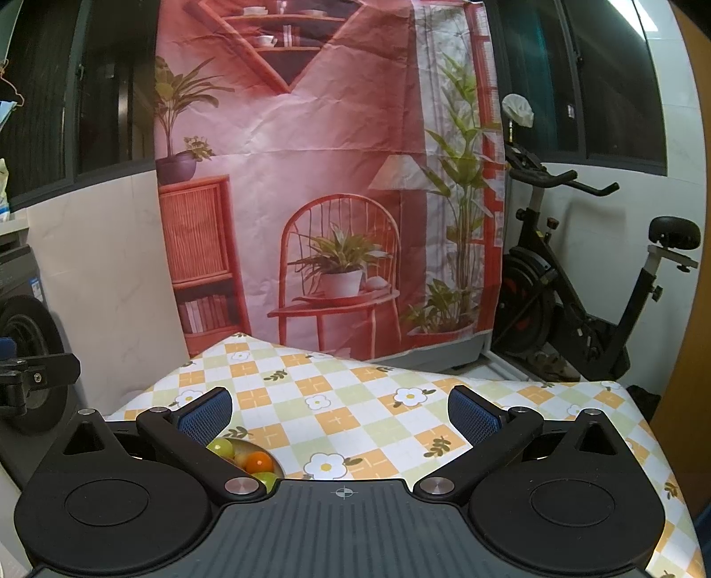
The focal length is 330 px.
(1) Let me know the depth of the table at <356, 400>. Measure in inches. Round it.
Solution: 21 inches
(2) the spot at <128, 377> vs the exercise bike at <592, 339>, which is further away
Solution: the spot at <128, 377>
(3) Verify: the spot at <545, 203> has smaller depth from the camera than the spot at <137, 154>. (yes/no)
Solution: no
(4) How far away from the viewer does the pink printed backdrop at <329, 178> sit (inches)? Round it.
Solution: 37 inches
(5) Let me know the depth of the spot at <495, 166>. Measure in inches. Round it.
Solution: 45 inches
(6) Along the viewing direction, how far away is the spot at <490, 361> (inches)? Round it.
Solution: 56 inches
